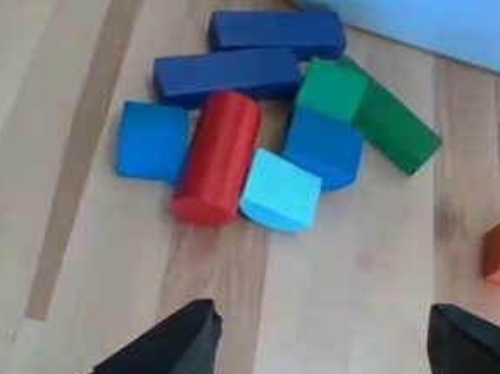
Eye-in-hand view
Estimate the distance between the camera and the red cylinder block at pixel <225, 138>. I need it in meters. No need to be exact. Leave out the unit.
0.26

In the real world, how wide is the red cylinder block at pixel <225, 138>? I need it in meters. No need to be exact. Leave out the unit.
0.03

How far is the blue block at pixel <306, 30> from where the picture was taken? I need it in meters. No need to be exact. Leave out the unit.
0.32

Longest visible extent of the red cylinder block at pixel <225, 138>? I need it in meters. No need to be exact. Leave out the unit.
0.07

